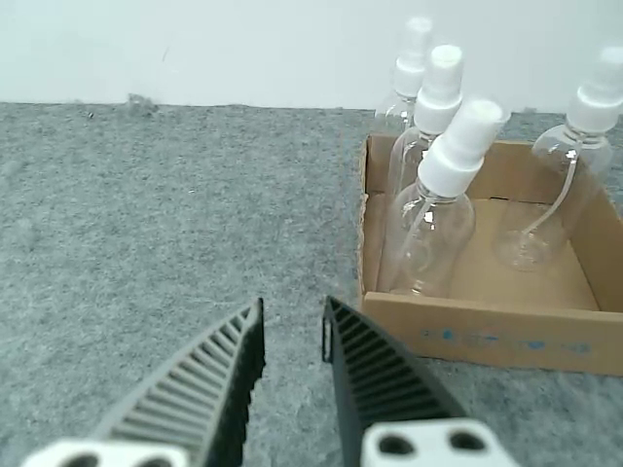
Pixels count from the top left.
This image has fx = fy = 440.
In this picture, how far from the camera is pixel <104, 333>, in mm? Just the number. 266
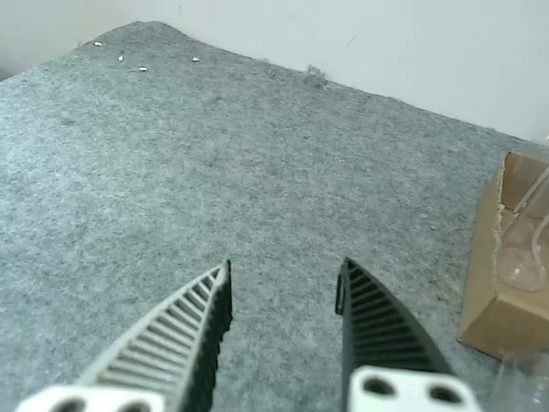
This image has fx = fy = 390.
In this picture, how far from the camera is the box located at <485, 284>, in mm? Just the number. 232
